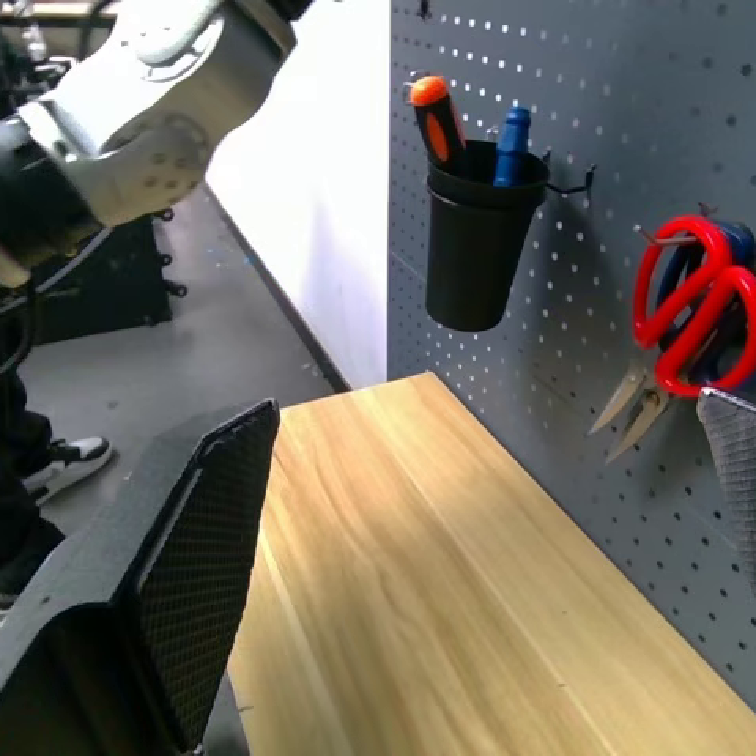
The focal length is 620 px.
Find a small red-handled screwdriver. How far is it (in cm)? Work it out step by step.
Pixel: (430, 98)
Opposite edges: (423, 77), (456, 174)
Span in the image = √((456 − 423)² + (174 − 77)²) = 102 px
Physical span ≈ 6.3 cm
Distance = focal length × physical span / span in the image = 620 × 6.3 / 102 = 38.3 cm
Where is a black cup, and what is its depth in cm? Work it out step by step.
Pixel: (479, 221)
Opposite edges: (430, 223), (521, 250)
Span in the image = √((521 − 430)² + (250 − 223)²) = 95 px
Physical span ≈ 6.4 cm
Distance = focal length × physical span / span in the image = 620 × 6.4 / 95 = 41.8 cm
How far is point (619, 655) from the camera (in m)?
0.425
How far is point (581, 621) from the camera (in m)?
0.449
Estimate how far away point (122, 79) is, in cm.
24.9
